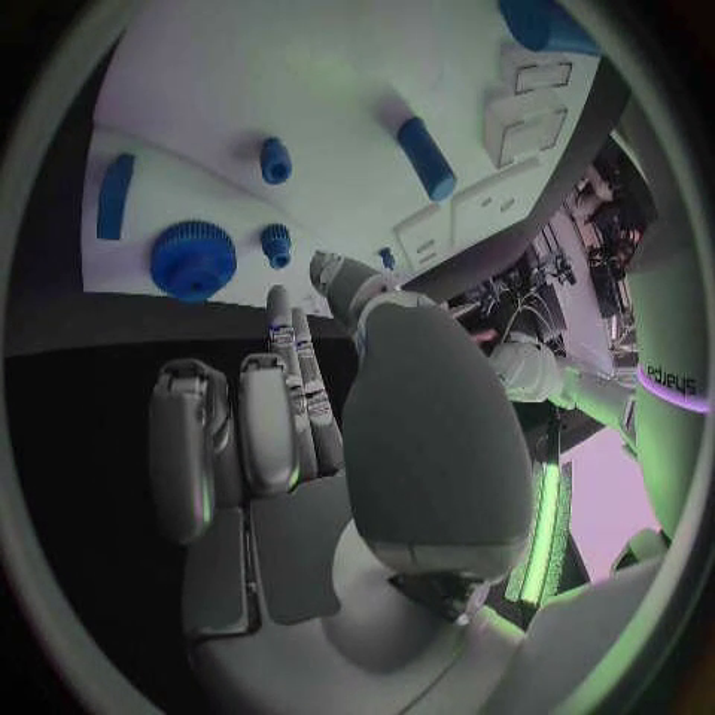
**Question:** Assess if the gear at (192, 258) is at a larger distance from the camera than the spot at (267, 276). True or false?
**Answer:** false

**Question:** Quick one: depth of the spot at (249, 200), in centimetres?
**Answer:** It's roughly 10.0 cm from the lens.

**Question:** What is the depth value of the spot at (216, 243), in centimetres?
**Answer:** That's 10.5 cm.

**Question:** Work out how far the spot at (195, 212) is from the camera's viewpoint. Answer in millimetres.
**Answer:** About 85 mm from the camera.

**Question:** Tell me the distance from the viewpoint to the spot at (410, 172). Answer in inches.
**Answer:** I'd say 4.5 in.

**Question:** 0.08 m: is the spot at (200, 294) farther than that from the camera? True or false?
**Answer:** true

